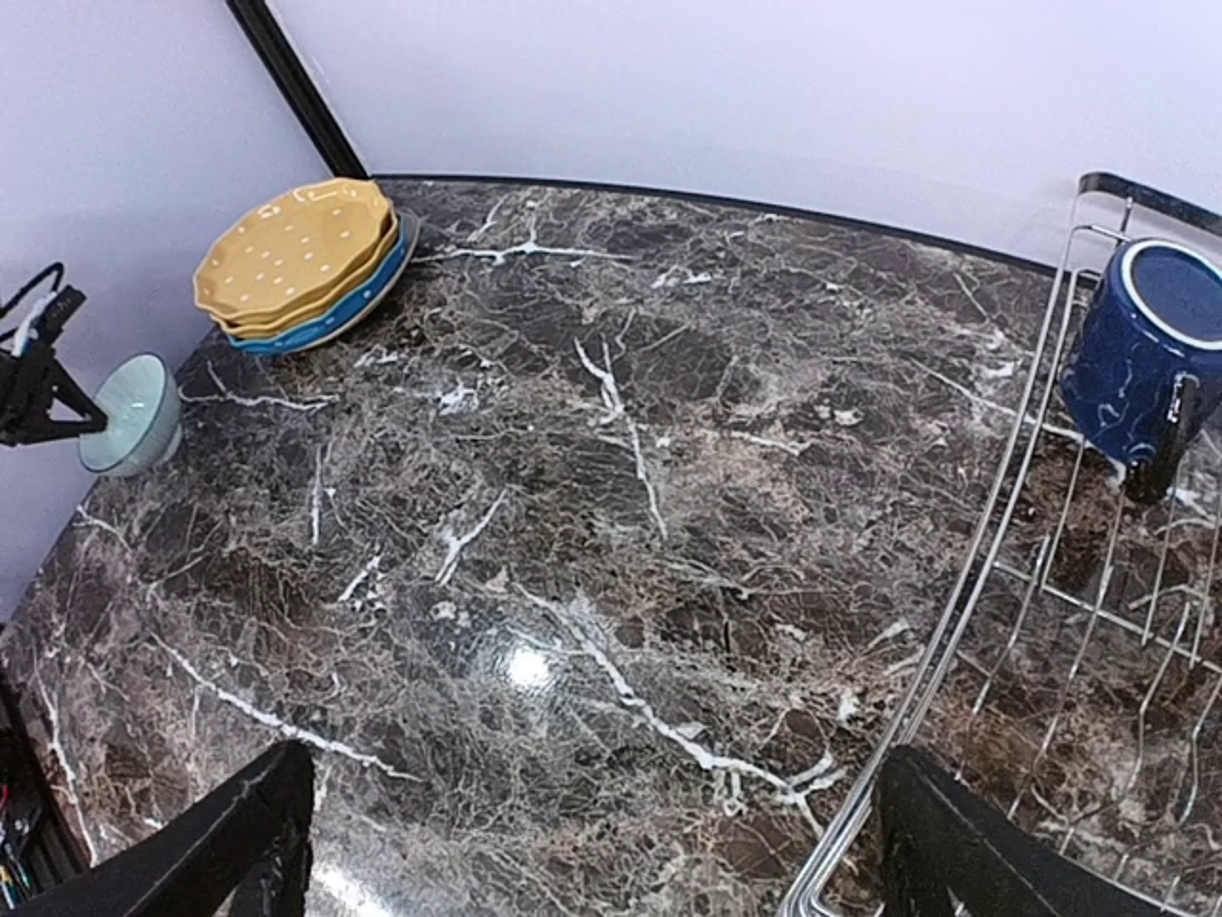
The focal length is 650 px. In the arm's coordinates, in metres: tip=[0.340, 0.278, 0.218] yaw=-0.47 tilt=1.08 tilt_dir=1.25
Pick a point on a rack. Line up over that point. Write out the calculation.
Rack: at (1066, 686)
Going straight down, the gripper lands at: (721, 832)
Gap right in the image ≈ 0.173 m
Gap up in the image ≈ 0.040 m
Image right, in the arm's axes = (cos(yaw), sin(yaw)) = (cos(-0.47), sin(-0.47)) = (0.892, -0.453)
Image up, in the arm's axes = (-sin(yaw), cos(yaw)) = (0.453, 0.892)
Move = gap right × image right + gap up × image up = 0.173 × (0.892, -0.453) + 0.040 × (0.453, 0.892) = (0.172, -0.043) m
Goal = tip + move = (0.340, 0.278) + (0.172, -0.043) = (0.512, 0.235) m
Distance to move = √(0.172² + (-0.043)²) = 0.177 m
Already lined up (within 0.02 m)? 0.177 ≥ 0.02, so no
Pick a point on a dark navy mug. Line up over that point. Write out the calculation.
Dark navy mug: at (1142, 367)
Going straight down, the gripper lands at: (721, 832)
Gap right in the image ≈ 0.220 m
Gap up in the image ≈ 0.145 m
Image right, in the arm's axes = (cos(yaw), sin(yaw)) = (cos(-0.47), sin(-0.47)) = (0.892, -0.453)
Image up, in the arm's axes = (-sin(yaw), cos(yaw)) = (0.453, 0.892)
Move = gap right × image right + gap up × image up = 0.220 × (0.892, -0.453) + 0.145 × (0.453, 0.892) = (0.262, 0.030) m
Goal = tip + move = (0.340, 0.278) + (0.262, 0.030) = (0.602, 0.308) m
Distance to move = √(0.262² + 0.030²) = 0.264 m
Already lined up (within 0.02 m)? 0.264 ≥ 0.02, so no
